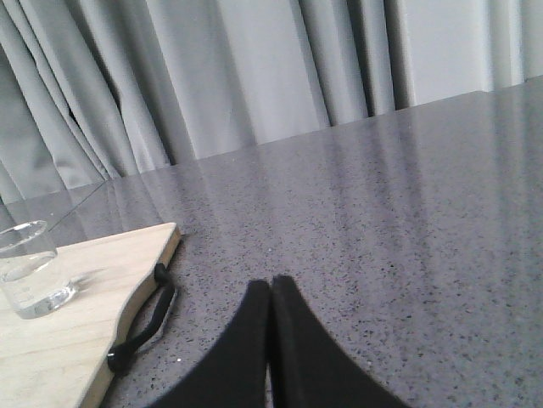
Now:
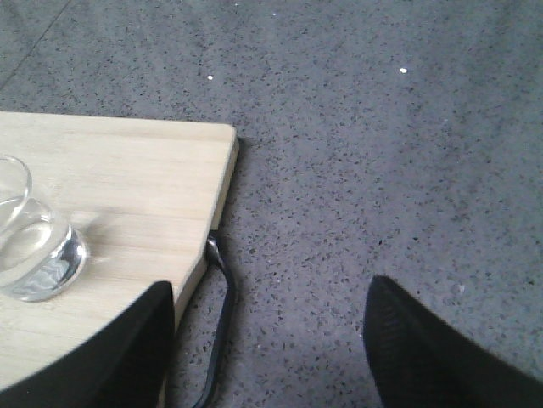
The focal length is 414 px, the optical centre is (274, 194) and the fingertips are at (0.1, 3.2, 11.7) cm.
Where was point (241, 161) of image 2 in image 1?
[184, 242]
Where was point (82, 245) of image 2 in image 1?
[73, 288]
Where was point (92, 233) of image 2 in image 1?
[82, 282]
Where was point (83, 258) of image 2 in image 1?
[73, 293]
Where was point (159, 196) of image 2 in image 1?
[126, 258]
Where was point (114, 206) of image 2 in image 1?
[98, 268]
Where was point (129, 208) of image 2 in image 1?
[107, 267]
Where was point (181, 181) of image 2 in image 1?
[140, 249]
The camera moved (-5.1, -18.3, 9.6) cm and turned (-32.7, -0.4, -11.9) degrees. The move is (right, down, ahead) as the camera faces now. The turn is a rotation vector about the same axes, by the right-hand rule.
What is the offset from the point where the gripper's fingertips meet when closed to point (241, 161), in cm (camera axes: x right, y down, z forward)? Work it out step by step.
In image 1: (184, 242)
Lens distortion: small
With the camera's turn undone = (184, 242) rotated by (32.7, 0.4, 11.9) degrees = (195, -30)
Disparity in y = -30 - 161 = -191 px
Pixels from centre = -30 - 194 = -224 px
Depth = (focal length * move down - pixels from centre * move ahead) / disparity = (414 * (-18.3) - (-224) * 9.6) / (-191) = (-7576.2 - (-2150.4)) / (-191) = -5425.8 / (-191) = 28.4 cm
Right of the camera = (x - centre x) * depth / focal length = (241 - 274) * 28.4 / 414 = -2.3 cm
Down from the camera = (y - centre y) * depth / focal length = (161 - 194) * 28.4 / 414 = -2.3 cm
From the fingertips = (right, down, depth) - fingertips = (-2.3, -2.3, 28.4) - (0.1, 3.2, 11.7) = (-2.4, -5.5, 16.7) cm
Between the fingers? no
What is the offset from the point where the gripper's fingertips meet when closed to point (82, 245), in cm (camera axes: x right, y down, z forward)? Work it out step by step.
In image 1: (73, 288)
Lens distortion: small
With the camera's turn undone = (73, 288) rotated by (32.7, 0.4, 11.9) degrees = (73, -2)
Disparity in y = -2 - 245 = -247 px
Pixels from centre = -2 - 194 = -196 px
Depth = (focal length * move down - pixels from centre * move ahead) / disparity = (414 * (-18.3) - (-196) * 9.6) / (-247) = (-7576.2 - (-1881.6)) / (-247) = -5694.6 / (-247) = 23.1 cm
Right of the camera = (x - centre x) * depth / focal length = (82 - 274) * 23.1 / 414 = -10.7 cm
Down from the camera = (y - centre y) * depth / focal length = (245 - 194) * 23.1 / 414 = 2.8 cm
From the fingertips = (right, down, depth) - fingertips = (-10.7, 2.8, 23.1) - (0.1, 3.2, 11.7) = (-10.8, -0.4, 11.4) cm
Between the fingers? no
